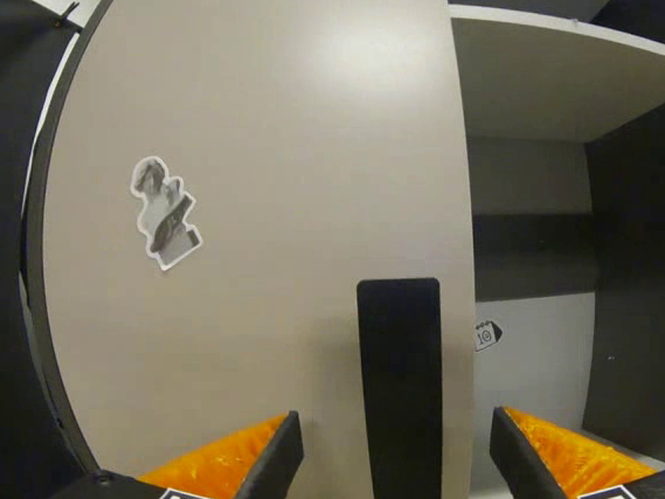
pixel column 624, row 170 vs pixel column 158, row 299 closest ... Pixel column 158, row 299
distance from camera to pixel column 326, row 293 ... 0.171 metres
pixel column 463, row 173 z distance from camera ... 0.168 metres
